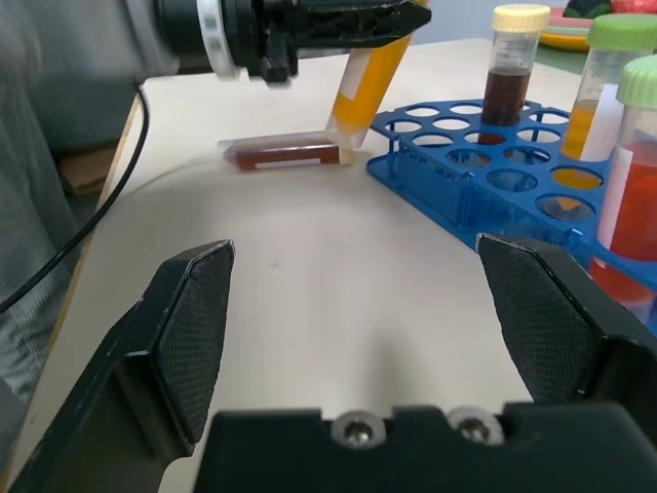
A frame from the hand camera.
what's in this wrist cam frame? A wrist-camera view of a white tabletop with open black gripper jaws in front, capped tubes of coloured liquid in and around a blue rack, and another robot gripper at the top holding an orange-yellow tube.
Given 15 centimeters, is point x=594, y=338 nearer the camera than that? Yes
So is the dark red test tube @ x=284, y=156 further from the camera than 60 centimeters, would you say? No
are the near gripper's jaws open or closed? Open, nothing between them
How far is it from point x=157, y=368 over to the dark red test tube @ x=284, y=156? 29.0 centimeters
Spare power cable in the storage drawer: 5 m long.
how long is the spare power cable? The spare power cable is 5 m long.
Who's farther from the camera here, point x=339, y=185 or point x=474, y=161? Point x=339, y=185
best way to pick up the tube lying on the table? Grip gently around its middle, then lift
